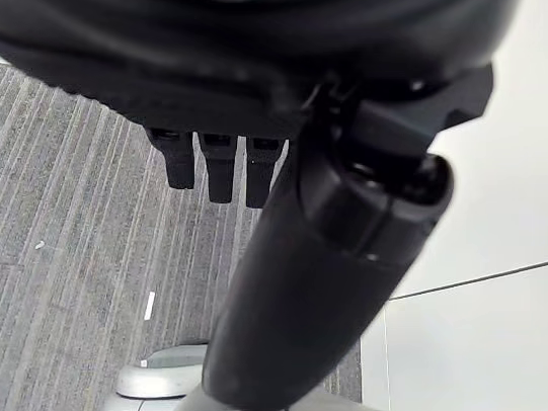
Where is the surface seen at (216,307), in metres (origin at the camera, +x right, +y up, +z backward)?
(-0.113, -0.198, -0.594)

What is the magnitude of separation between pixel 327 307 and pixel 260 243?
0.020 meters

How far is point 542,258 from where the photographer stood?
0.977ft

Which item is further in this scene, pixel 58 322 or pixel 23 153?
pixel 23 153

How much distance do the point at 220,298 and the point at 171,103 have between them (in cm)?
58.5

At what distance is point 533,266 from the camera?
1.008 feet

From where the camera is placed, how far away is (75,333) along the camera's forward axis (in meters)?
0.520

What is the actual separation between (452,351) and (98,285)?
580mm

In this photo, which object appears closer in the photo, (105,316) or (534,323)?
(534,323)

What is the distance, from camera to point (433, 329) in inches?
17.17

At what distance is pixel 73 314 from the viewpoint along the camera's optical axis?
53.3cm

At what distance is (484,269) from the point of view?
364mm

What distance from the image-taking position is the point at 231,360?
82 mm

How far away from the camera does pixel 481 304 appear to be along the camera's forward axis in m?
0.361

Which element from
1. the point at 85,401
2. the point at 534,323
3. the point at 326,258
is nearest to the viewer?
the point at 326,258

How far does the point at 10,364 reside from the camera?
477 millimetres

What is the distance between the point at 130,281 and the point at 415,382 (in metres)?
0.514

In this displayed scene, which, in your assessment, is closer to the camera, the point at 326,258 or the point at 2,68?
the point at 326,258

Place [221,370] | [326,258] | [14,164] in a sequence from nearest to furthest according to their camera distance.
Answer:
[326,258] → [221,370] → [14,164]

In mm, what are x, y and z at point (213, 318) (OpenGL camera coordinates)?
(-117, -216, -584)

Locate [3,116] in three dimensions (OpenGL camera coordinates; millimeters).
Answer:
(-577, 189, -650)

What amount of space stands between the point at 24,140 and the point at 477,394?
0.884 m

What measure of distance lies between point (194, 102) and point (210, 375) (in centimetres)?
7.7
